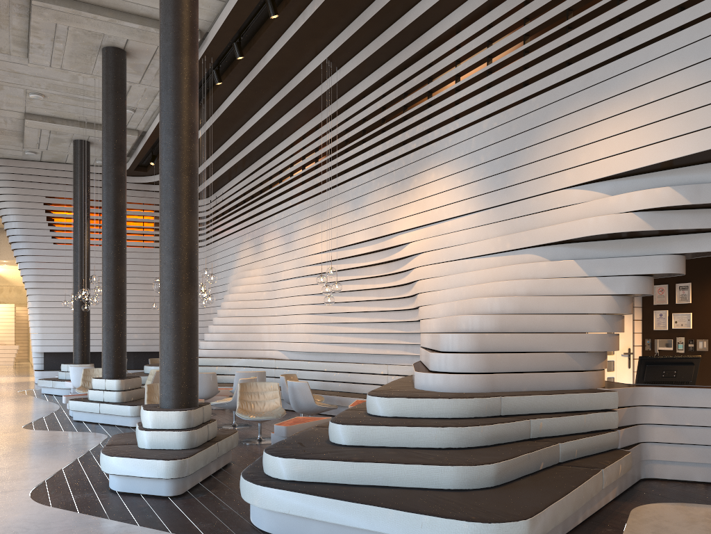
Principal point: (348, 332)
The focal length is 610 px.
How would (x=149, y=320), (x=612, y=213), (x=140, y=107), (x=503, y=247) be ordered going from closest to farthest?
(x=612, y=213), (x=503, y=247), (x=140, y=107), (x=149, y=320)

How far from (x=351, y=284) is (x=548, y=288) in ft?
15.7

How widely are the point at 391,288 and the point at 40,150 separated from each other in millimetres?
10840

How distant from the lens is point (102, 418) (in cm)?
966

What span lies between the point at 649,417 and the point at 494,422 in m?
2.11

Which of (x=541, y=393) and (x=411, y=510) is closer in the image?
(x=411, y=510)

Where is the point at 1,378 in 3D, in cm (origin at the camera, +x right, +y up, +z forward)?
(-1099, -143, 1940)

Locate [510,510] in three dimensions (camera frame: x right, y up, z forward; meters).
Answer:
(0.98, -1.06, 3.69)

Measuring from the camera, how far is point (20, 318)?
33379 millimetres

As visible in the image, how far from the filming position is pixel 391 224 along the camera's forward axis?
8.90 metres

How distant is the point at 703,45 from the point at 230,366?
10.2m

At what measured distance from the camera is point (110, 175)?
977 cm

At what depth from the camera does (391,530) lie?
147 inches

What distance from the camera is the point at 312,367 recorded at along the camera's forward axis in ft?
37.8

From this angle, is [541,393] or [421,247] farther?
[421,247]

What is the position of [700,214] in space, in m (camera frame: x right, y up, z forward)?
(3.06, 1.03, 5.31)

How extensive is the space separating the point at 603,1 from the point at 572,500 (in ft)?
15.0

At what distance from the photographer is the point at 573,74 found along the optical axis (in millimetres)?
6004

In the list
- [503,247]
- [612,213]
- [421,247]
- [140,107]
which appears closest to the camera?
[612,213]

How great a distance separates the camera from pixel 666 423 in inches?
234

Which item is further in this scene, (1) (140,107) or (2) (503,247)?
(1) (140,107)

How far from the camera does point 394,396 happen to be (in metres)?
5.08

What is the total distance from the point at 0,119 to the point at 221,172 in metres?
4.90
